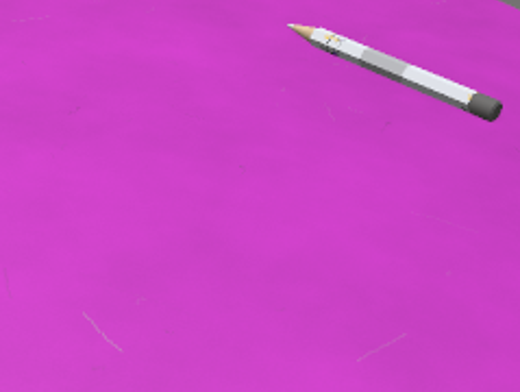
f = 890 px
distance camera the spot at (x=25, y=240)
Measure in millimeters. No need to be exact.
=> Approximately 261mm.
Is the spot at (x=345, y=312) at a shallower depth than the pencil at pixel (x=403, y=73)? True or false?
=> True.
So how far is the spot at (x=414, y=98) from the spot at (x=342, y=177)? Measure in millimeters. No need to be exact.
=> Approximately 102mm.
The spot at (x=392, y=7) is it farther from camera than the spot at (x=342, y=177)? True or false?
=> True.
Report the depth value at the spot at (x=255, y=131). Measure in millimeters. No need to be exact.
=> Approximately 360mm.
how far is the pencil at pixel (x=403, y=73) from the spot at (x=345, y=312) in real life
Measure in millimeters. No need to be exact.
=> Approximately 201mm.
